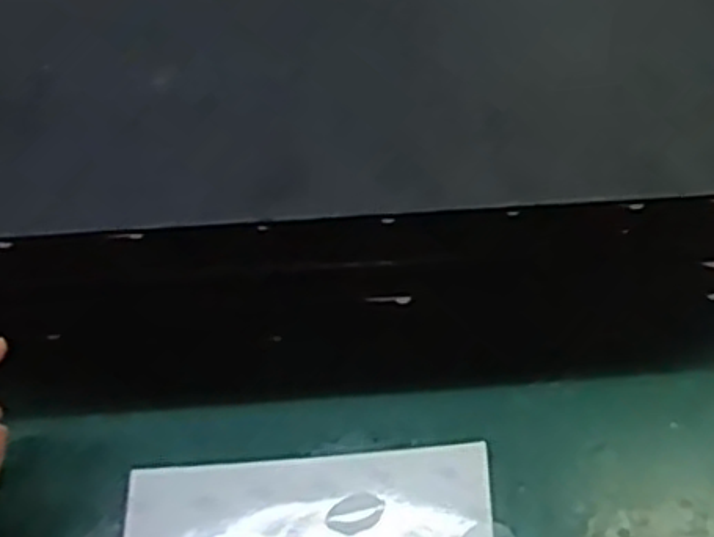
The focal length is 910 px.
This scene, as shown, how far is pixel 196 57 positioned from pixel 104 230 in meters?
0.106

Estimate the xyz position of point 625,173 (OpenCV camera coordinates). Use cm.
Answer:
(12.5, -4.4, 41.1)

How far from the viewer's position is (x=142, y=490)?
0.484m

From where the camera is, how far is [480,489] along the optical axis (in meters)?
0.459

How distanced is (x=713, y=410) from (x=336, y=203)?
22.5 cm

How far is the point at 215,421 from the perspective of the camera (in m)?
0.504

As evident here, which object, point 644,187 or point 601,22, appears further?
point 601,22

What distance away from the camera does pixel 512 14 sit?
46.7cm

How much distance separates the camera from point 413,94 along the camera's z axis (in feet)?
1.449

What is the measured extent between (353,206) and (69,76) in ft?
0.569

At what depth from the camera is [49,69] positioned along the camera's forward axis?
48.9 centimetres

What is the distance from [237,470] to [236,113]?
0.581 ft

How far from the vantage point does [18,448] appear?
50.8 cm

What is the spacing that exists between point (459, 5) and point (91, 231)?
8.41 inches

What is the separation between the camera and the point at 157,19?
498 millimetres

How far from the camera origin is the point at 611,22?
0.456 meters

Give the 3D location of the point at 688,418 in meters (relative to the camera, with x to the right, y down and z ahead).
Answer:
(0.172, 0.078, 0.465)

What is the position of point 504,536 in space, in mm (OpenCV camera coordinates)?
(72, 127, 450)

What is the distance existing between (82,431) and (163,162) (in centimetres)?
15.8
